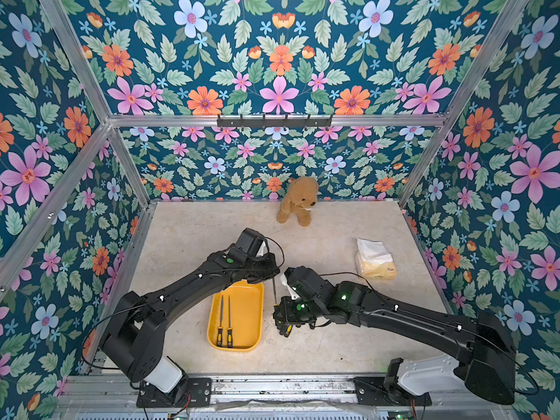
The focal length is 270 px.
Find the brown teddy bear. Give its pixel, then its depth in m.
(300, 199), 1.018 m
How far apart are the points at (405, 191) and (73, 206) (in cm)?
128.1
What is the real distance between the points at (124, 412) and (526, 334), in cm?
108.1
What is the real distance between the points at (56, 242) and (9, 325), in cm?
23.0
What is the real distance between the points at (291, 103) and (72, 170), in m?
0.714
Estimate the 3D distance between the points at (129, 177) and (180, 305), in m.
0.831
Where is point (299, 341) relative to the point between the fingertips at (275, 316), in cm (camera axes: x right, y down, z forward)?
8.0, 10.8, 8.8
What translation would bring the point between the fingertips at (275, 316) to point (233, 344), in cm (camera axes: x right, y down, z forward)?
-12.8, 11.2, 7.0
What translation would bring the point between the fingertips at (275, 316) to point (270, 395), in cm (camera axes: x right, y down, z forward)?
-1.6, 22.3, -0.3
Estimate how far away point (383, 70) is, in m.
0.838
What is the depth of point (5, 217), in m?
0.603
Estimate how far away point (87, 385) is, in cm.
78.1
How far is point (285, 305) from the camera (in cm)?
67.1
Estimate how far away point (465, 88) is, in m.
0.853
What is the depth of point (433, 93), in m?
0.894
